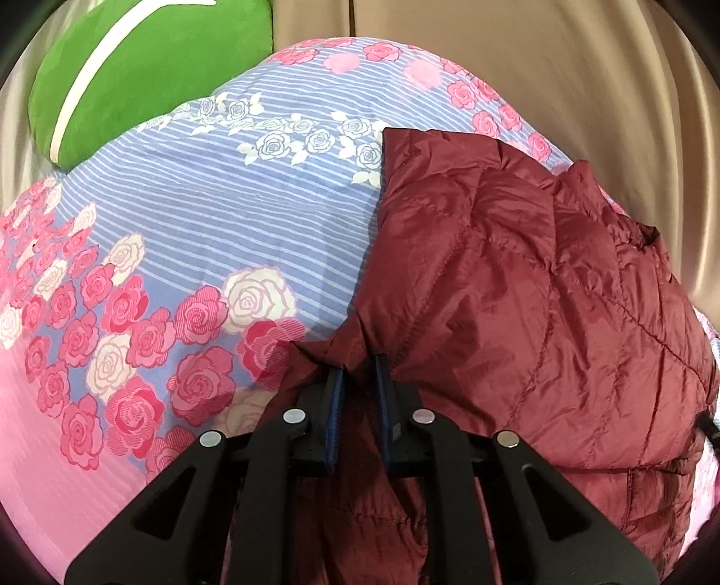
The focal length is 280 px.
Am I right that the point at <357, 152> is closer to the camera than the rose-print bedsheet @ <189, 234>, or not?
Nope.
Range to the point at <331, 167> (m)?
I'd estimate 0.172 metres.
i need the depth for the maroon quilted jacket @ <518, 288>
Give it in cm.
Approximately 13.7 centimetres.
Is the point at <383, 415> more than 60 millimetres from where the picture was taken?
Yep.
